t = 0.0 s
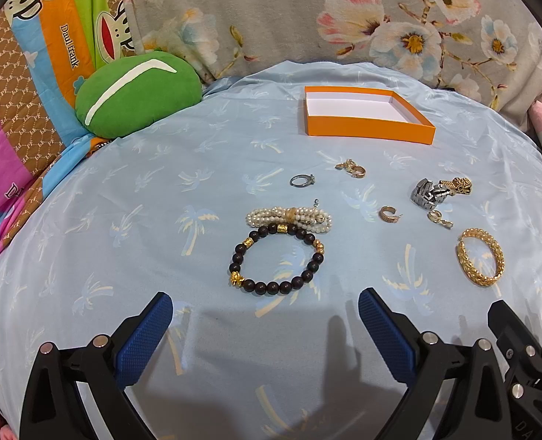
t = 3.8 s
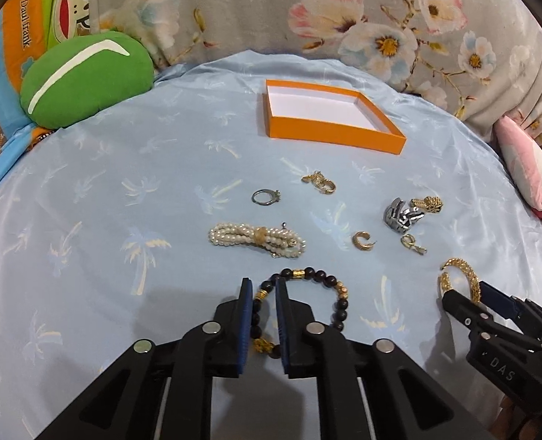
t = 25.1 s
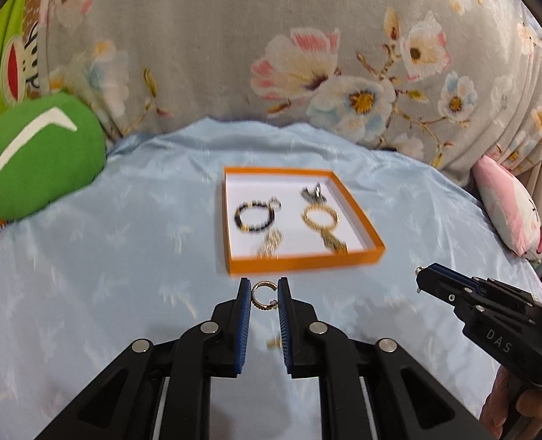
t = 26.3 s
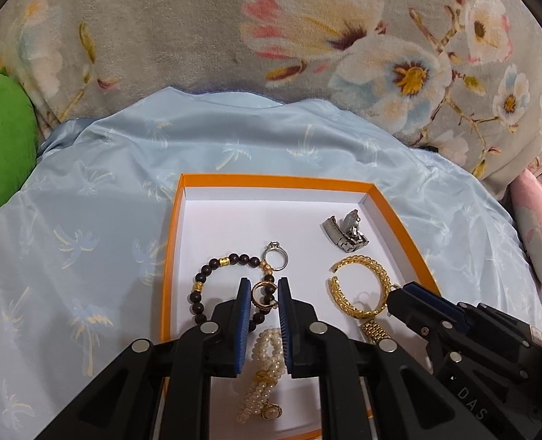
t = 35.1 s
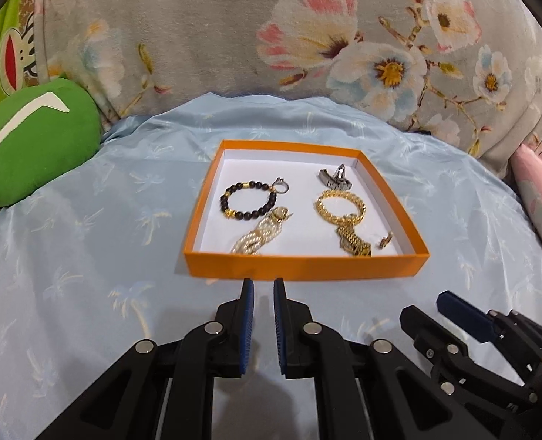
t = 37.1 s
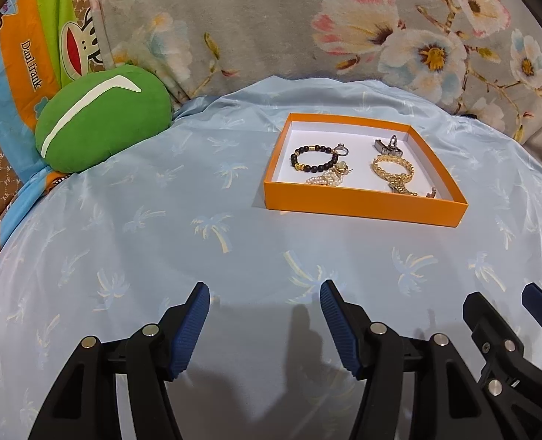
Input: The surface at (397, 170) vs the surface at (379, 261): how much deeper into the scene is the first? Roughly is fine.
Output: Relative to the camera, the surface at (397, 170) is deeper than the surface at (379, 261) by 95 mm.
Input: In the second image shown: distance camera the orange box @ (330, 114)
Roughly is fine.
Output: The orange box @ (330, 114) has a depth from the camera of 367 mm.
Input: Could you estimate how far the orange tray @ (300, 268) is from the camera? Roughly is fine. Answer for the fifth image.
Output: Along the camera's viewing axis, the orange tray @ (300, 268) is 162 mm out.
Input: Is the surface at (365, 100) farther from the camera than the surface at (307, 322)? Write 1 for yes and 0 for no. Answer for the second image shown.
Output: 1
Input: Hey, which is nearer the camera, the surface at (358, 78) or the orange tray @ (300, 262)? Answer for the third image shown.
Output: Of the surface at (358, 78) and the orange tray @ (300, 262), nearest the camera position is the orange tray @ (300, 262).
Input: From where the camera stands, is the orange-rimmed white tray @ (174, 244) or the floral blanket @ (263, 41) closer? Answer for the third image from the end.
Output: Between the orange-rimmed white tray @ (174, 244) and the floral blanket @ (263, 41), the one closer to the camera is the orange-rimmed white tray.
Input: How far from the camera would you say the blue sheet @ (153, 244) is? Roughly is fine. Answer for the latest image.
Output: The depth at the blue sheet @ (153, 244) is 189 mm.
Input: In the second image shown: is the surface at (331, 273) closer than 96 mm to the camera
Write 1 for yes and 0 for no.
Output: 0
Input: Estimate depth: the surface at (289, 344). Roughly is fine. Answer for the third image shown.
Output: Relative to the camera, the surface at (289, 344) sits at a depth of 74 mm.
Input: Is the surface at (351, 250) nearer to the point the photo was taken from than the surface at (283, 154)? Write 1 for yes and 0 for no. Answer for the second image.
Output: 1
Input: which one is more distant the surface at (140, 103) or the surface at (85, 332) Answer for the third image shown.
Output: Of the surface at (140, 103) and the surface at (85, 332), the one with the larger depth is the surface at (140, 103).
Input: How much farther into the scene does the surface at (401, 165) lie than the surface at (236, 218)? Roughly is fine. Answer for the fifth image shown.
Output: How much farther the surface at (401, 165) is than the surface at (236, 218) from the camera: 104 mm.
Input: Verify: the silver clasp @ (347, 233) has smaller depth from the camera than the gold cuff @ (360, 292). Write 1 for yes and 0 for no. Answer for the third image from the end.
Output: 0
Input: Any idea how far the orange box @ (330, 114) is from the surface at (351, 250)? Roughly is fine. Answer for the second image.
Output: Measured in 3D, the distance from the orange box @ (330, 114) to the surface at (351, 250) is 293 mm.
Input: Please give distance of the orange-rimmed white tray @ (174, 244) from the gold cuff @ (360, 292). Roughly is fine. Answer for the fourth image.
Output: The direct distance between the orange-rimmed white tray @ (174, 244) and the gold cuff @ (360, 292) works out to 151 mm.
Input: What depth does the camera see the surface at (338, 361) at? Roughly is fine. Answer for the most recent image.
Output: From the lens, the surface at (338, 361) is about 110 mm away.
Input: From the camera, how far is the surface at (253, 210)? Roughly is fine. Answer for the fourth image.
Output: The depth at the surface at (253, 210) is 214 mm.
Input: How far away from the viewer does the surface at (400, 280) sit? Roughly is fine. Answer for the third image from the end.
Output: The surface at (400, 280) lies at roughly 186 mm from the camera.
